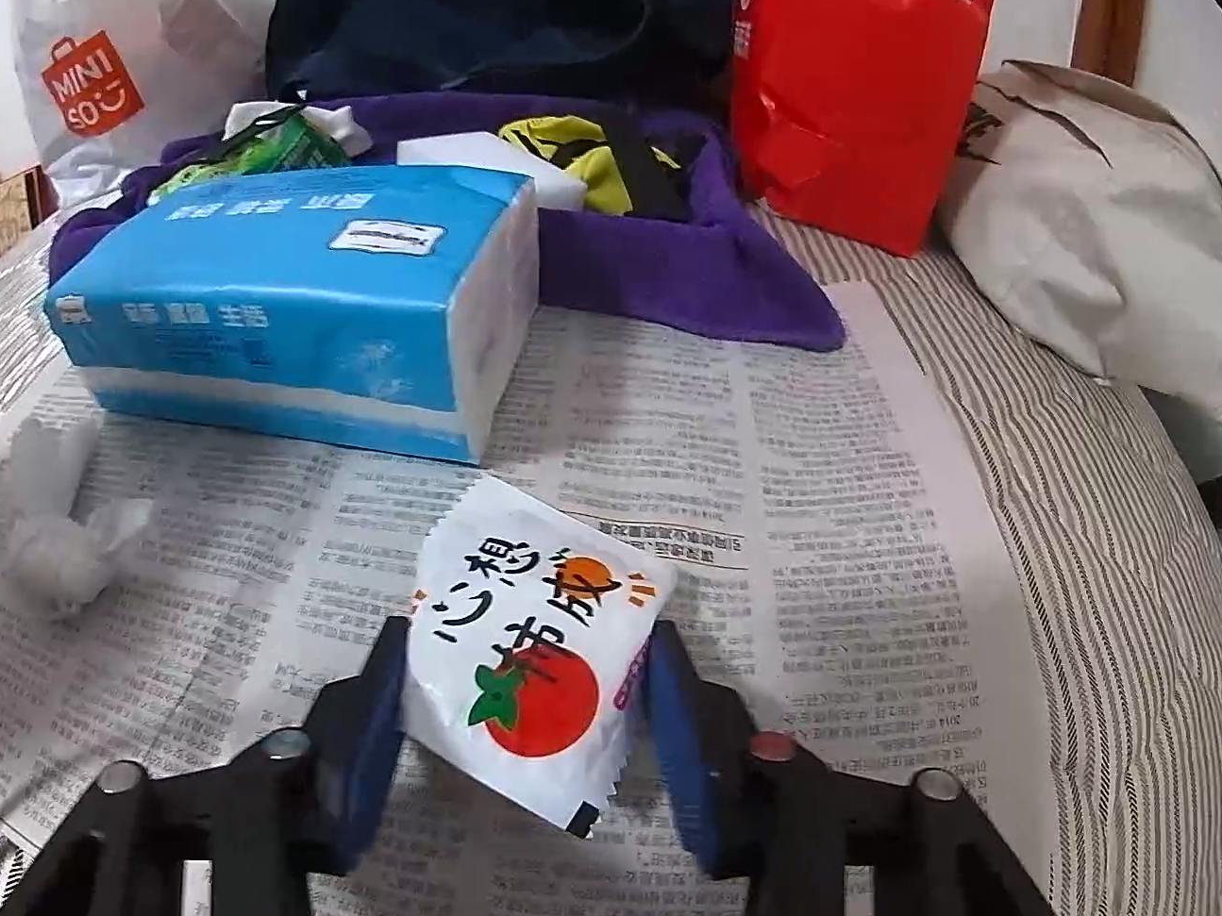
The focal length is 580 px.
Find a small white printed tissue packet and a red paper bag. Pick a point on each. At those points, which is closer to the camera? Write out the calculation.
Small white printed tissue packet: at (536, 609), depth ≈ 11.1 cm
Red paper bag: at (872, 162), depth ≈ 23.5 cm
Compare the depths: 11.1 < 23.5
Answer: small white printed tissue packet
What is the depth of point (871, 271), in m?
0.254
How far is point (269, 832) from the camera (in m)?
0.056
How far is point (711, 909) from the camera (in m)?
0.084
